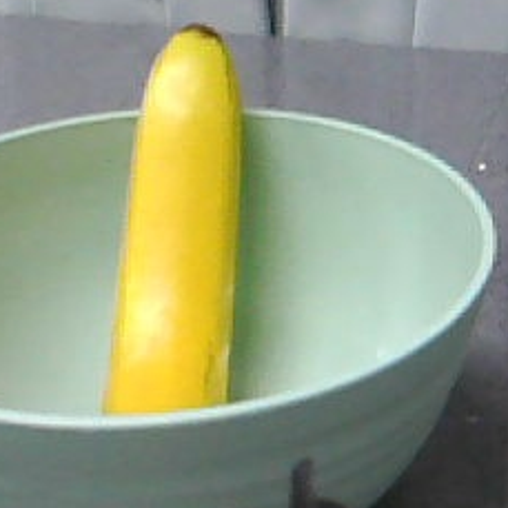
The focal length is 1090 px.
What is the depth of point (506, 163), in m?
0.610
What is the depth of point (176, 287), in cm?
35.8
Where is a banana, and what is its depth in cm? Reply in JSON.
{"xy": [169, 364], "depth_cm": 34.7}
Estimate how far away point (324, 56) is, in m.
0.779
